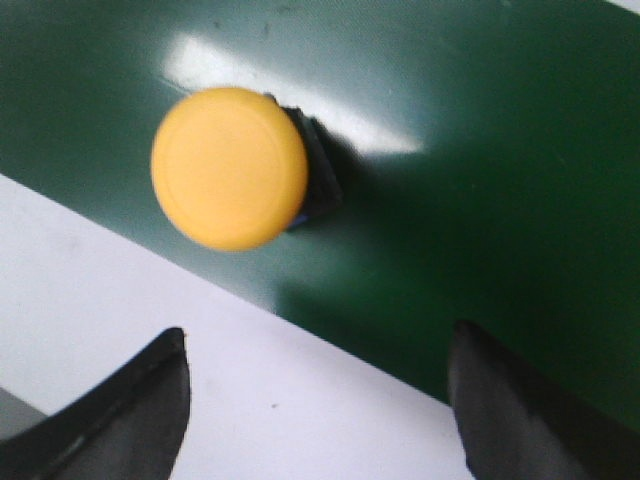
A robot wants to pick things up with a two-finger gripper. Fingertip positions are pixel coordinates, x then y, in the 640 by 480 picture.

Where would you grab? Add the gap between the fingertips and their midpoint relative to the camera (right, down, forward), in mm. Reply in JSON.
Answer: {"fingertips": [[251, 58], [263, 273]], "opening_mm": 63, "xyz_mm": [-18, -18, 147]}

